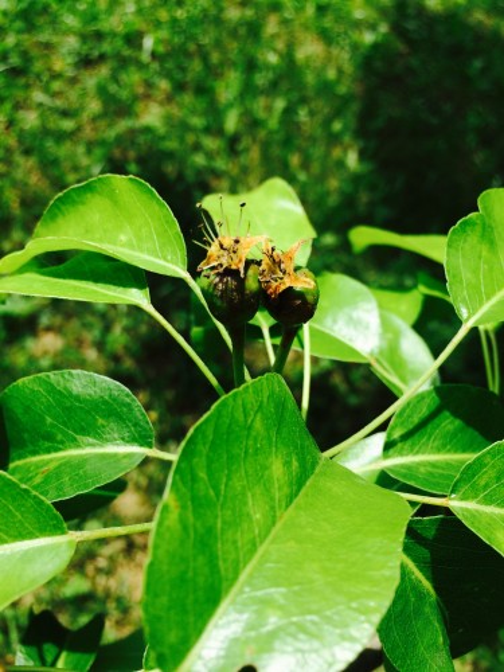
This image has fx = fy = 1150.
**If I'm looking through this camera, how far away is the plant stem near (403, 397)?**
26.4 centimetres

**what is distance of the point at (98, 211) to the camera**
26.4 centimetres

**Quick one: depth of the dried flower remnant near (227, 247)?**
23.1 centimetres

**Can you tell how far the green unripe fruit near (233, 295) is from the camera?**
22.9 centimetres

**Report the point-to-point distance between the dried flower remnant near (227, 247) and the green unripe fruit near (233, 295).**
1.0 centimetres

